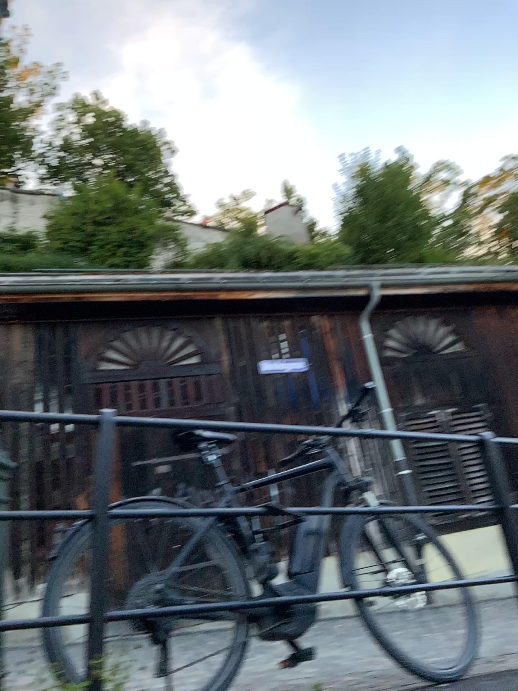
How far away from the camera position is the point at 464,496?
265 cm

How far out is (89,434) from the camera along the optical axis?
1.92m

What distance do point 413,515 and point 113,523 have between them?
1.22 meters

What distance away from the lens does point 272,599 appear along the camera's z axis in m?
2.08

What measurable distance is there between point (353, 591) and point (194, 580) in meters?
0.65

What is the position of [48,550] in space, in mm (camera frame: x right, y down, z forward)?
(-642, 652, 1765)

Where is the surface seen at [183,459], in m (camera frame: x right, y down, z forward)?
(-0.31, 0.51, 2.43)

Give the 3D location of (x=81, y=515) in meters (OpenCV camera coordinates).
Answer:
(-0.55, 0.56, 1.80)

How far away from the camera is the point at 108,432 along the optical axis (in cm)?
197

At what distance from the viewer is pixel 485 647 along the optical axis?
8.12 ft

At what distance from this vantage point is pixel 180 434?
7.93 ft

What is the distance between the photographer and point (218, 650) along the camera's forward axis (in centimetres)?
197

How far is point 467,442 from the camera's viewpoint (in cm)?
281

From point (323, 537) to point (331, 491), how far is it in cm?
26

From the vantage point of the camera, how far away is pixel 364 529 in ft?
7.62

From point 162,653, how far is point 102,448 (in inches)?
26.3

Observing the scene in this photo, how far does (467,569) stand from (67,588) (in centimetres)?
177
